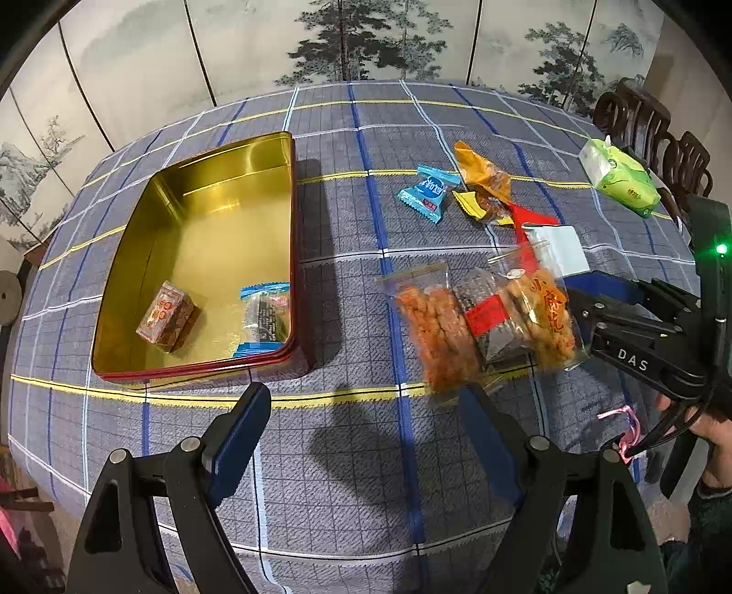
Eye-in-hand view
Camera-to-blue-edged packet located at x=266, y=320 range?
Around 17.9 centimeters
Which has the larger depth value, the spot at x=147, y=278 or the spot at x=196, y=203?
The spot at x=196, y=203
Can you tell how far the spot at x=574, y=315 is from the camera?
Around 16.1 centimeters
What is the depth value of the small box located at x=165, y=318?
Around 17.6 centimeters
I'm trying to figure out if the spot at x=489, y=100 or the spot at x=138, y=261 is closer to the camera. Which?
The spot at x=138, y=261
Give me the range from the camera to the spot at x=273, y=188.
Around 26.9 centimeters
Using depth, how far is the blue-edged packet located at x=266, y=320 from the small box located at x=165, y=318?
Around 8.7 centimeters
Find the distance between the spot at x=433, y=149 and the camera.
Around 29.6 centimeters
